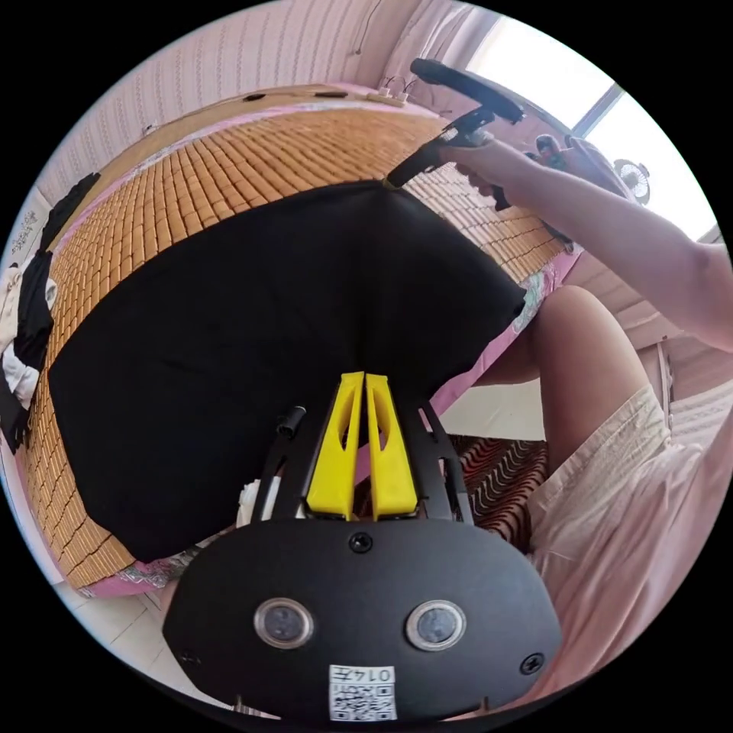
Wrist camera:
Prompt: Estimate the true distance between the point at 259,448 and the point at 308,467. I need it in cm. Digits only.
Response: 8.4

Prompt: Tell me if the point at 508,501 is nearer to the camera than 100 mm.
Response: no

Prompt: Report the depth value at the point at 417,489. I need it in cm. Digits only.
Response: 6.5

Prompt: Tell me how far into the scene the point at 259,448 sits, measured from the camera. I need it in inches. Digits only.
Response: 5.2

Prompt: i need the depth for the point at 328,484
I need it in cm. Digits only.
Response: 6.5

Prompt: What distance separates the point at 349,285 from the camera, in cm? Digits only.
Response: 17.1

